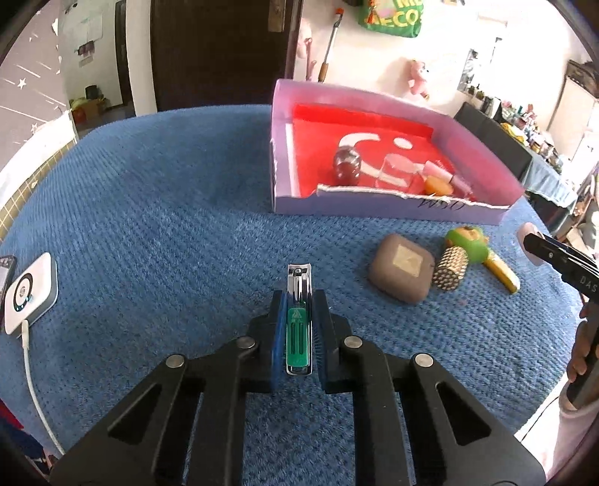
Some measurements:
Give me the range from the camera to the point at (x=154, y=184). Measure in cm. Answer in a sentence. It's 20.9 centimeters away.
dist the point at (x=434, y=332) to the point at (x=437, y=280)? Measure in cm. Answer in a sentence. The distance is about 4.6 centimeters.
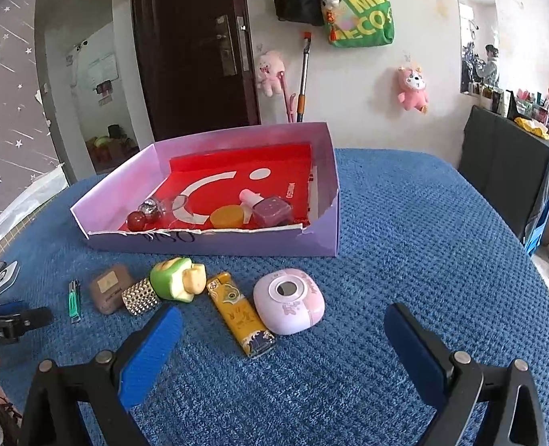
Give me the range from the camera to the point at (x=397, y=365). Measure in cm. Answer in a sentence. It's 12.7 centimeters away.
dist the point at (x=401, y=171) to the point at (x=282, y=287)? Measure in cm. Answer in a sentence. The distance is about 29.6 centimeters.
